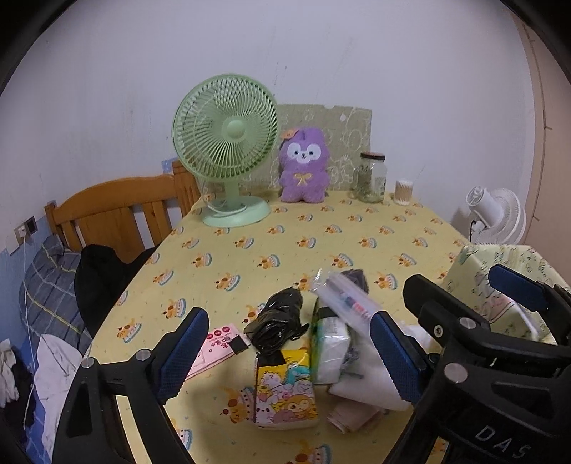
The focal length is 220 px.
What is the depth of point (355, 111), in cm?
55.4
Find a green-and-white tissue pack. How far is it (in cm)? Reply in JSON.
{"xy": [330, 343], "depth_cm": 15.0}
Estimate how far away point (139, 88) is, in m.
0.45
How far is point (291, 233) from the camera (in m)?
0.44
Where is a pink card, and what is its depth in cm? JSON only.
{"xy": [218, 346], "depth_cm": 20.7}
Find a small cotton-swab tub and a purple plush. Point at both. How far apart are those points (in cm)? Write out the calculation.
Small cotton-swab tub: pixel (403, 193), depth ~ 56.7 cm
Purple plush: pixel (303, 168), depth ~ 54.9 cm
Offset in the image plane ~ 30.2 cm
Depth offset = 56.7 - 54.9 = 1.8 cm
Distance = sqrt(offset in the image plane**2 + depth offset**2) = sqrt(30.2**2 + 1.8**2) = 30.3 cm
